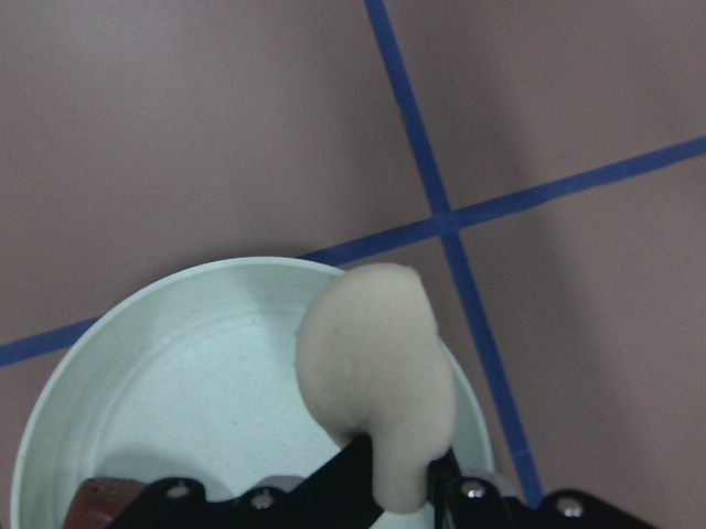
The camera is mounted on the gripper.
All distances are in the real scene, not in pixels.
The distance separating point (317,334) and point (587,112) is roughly 20 centimeters.
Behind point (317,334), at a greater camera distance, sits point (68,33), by 11 centimeters.
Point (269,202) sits 25 centimeters from the camera.
